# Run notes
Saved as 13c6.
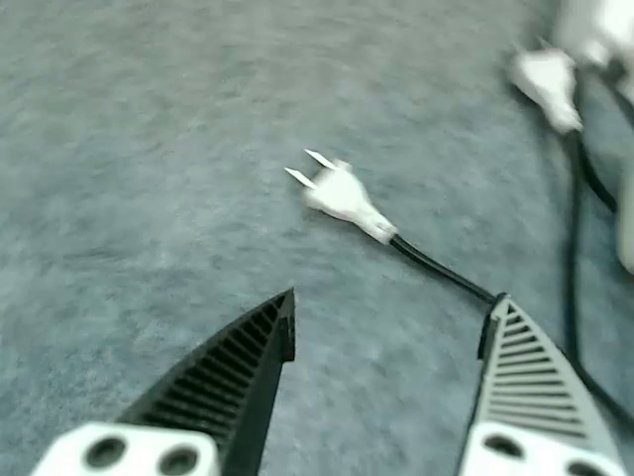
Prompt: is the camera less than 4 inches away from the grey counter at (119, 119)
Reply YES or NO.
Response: NO.

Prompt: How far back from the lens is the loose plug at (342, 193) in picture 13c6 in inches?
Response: 7.6 inches.

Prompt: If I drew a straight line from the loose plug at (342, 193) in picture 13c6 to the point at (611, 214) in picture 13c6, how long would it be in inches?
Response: 4.4 inches.

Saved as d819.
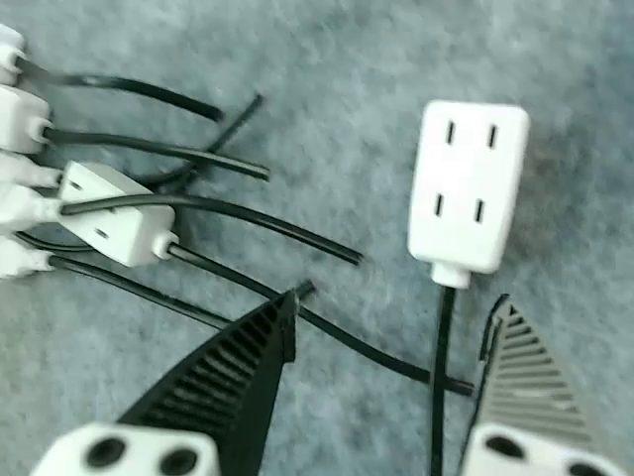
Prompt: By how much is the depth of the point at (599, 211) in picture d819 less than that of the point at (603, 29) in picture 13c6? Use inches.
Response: 2.1 inches.

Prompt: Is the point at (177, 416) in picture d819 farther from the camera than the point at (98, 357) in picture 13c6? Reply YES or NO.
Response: NO.

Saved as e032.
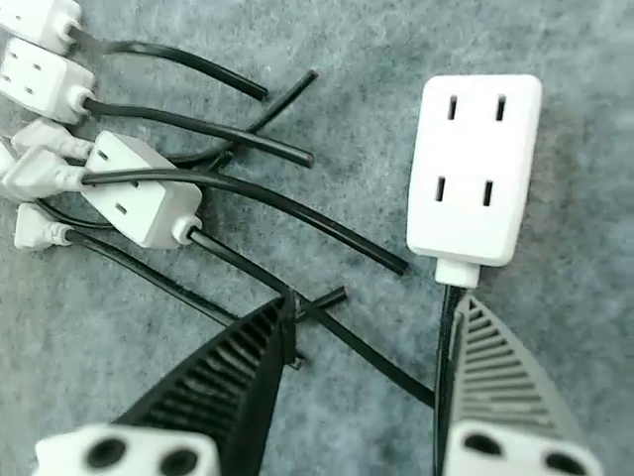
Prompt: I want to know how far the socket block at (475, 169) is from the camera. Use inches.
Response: 4.6 inches.

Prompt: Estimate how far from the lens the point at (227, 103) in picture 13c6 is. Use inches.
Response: 9.0 inches.

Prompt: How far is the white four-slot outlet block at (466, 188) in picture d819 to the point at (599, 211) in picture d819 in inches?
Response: 1.7 inches.

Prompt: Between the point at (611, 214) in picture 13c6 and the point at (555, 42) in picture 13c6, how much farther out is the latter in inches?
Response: 1.1 inches.

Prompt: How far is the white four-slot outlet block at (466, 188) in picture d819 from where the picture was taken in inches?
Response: 5.3 inches.

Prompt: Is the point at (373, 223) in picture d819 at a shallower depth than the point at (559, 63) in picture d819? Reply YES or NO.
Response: NO.

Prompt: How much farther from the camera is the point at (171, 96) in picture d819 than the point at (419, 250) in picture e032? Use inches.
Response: 2.4 inches.

